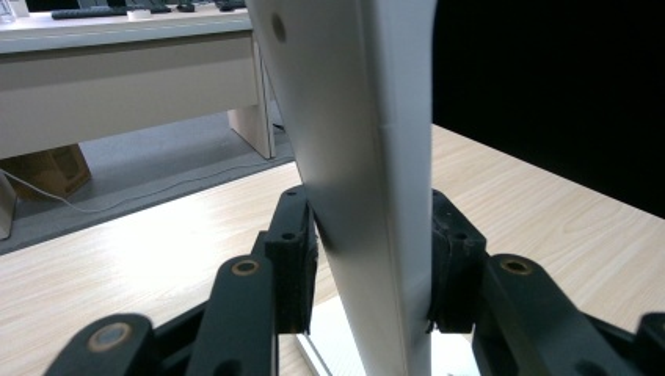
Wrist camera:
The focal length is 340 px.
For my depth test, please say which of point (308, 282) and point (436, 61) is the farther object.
point (436, 61)

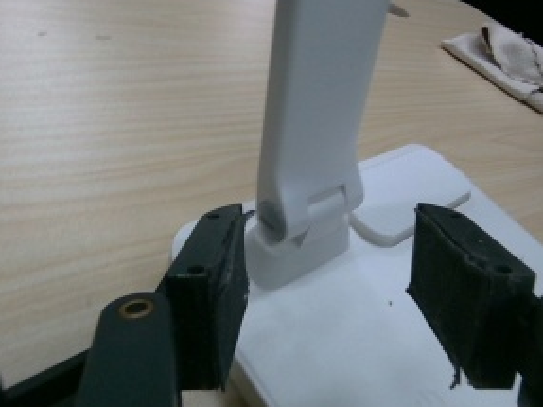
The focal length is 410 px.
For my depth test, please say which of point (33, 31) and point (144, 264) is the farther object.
point (33, 31)

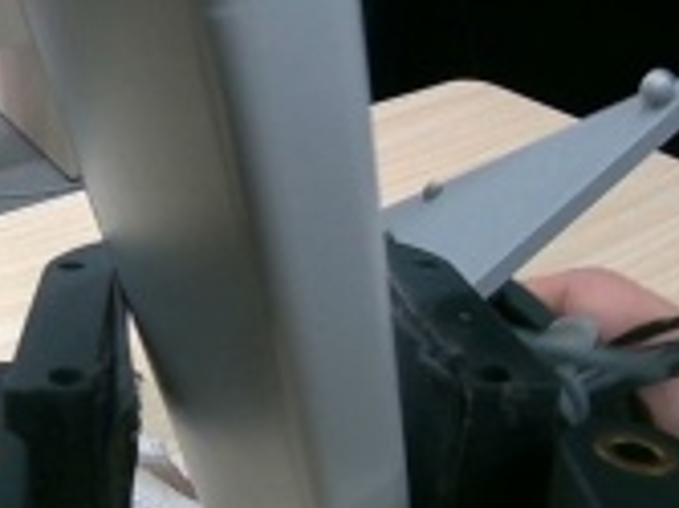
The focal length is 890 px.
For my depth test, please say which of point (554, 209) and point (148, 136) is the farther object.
point (554, 209)

